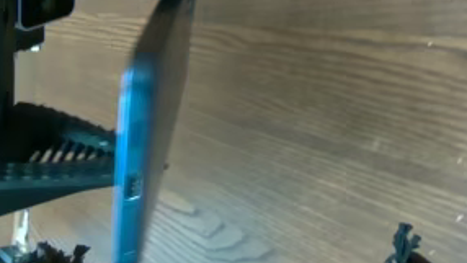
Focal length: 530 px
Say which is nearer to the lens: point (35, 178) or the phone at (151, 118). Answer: The phone at (151, 118)
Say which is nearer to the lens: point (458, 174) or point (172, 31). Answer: Point (172, 31)
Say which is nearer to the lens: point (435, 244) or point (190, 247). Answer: Point (435, 244)
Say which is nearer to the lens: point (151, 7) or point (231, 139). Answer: Point (231, 139)
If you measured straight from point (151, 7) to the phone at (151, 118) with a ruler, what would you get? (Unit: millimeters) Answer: Approximately 409 mm
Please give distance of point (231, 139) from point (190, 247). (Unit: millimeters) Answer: Approximately 116 mm
